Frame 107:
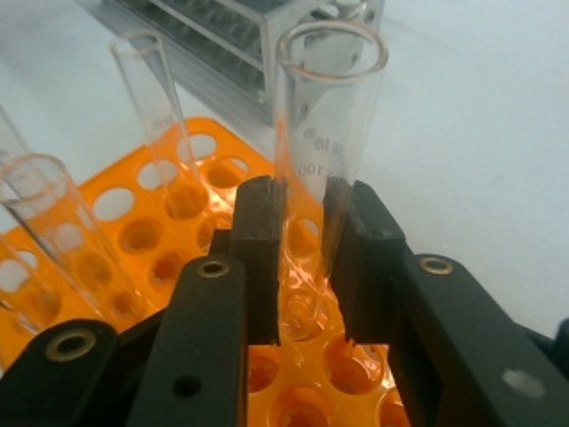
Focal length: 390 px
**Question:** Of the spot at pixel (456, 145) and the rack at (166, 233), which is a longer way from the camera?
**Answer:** the spot at pixel (456, 145)

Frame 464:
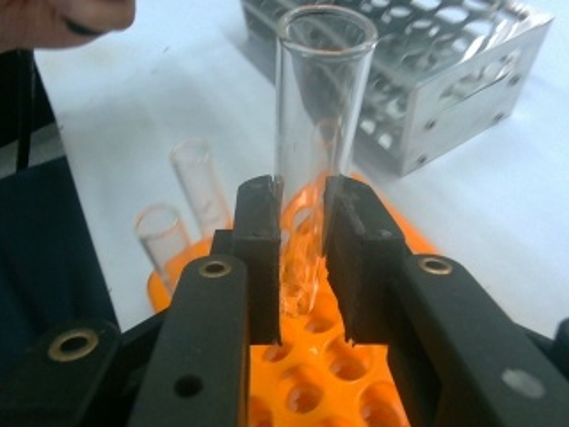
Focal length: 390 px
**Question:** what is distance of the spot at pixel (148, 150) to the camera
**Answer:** 317 millimeters

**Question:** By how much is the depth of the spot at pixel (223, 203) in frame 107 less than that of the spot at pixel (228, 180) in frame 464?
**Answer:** 130 millimeters

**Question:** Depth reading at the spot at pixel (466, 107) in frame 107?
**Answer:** 253 millimeters

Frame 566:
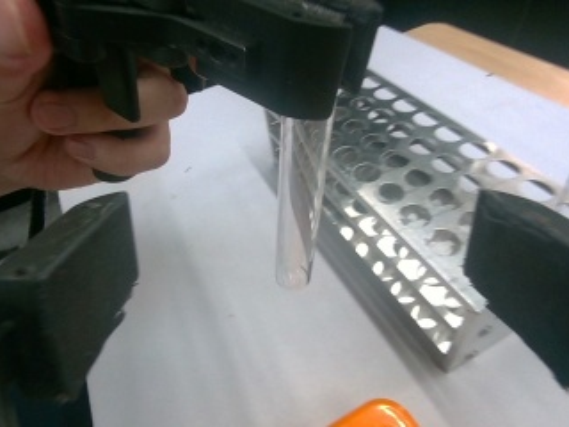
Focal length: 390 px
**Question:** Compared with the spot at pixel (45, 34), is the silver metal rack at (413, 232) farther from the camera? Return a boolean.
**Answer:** true

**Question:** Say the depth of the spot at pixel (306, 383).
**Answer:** 239 millimeters

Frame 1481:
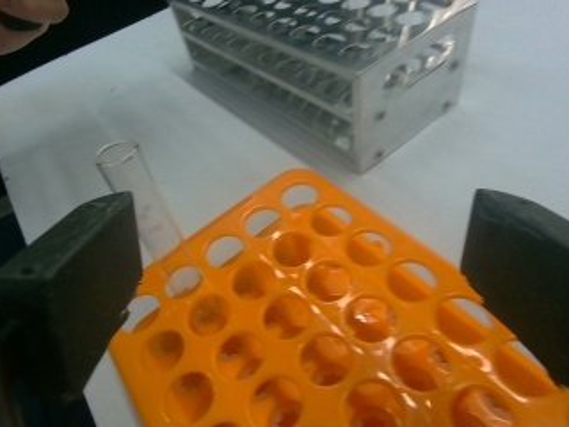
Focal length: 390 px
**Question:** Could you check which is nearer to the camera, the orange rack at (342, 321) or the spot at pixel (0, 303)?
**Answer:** the spot at pixel (0, 303)

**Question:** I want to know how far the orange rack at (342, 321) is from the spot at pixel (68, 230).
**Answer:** 100 millimeters

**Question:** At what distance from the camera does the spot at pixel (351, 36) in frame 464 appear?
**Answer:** 70 millimeters

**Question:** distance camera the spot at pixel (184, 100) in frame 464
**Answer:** 351 millimeters

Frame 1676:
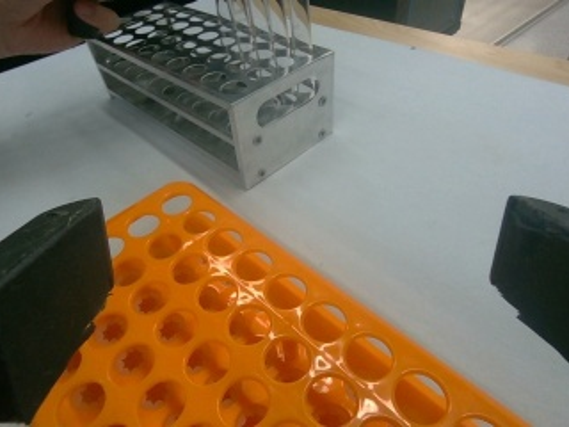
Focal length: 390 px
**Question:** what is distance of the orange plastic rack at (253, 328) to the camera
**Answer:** 166 millimeters

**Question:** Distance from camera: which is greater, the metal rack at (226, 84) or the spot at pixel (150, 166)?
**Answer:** the spot at pixel (150, 166)

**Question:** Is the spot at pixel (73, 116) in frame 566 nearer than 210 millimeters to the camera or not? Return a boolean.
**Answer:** true

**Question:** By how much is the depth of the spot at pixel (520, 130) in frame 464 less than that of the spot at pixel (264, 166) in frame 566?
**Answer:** 109 millimeters

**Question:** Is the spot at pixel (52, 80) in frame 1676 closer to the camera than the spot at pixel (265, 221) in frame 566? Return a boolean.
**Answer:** false

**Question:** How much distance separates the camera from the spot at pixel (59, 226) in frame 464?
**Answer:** 352 millimeters

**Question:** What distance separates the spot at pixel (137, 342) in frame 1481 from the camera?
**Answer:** 151 millimeters

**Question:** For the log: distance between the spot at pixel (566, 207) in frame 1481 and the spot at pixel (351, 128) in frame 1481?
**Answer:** 126 millimeters

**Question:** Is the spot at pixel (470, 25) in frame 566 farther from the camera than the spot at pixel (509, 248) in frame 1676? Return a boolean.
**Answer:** true

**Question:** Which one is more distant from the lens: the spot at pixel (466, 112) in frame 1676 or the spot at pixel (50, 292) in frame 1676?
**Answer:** the spot at pixel (466, 112) in frame 1676

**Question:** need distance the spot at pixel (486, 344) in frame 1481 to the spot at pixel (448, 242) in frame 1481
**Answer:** 91 millimeters

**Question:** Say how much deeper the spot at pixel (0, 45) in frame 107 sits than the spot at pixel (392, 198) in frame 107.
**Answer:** 106 millimeters

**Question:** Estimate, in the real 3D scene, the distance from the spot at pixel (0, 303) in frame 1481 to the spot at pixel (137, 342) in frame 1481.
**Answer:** 97 millimeters

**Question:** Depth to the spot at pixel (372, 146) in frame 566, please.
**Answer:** 278 millimeters

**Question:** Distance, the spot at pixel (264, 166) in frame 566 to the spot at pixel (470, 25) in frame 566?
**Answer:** 1345 millimeters

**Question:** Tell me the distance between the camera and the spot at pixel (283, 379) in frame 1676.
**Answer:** 154 millimeters

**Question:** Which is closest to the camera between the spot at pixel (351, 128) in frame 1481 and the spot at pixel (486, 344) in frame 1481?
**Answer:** the spot at pixel (486, 344) in frame 1481

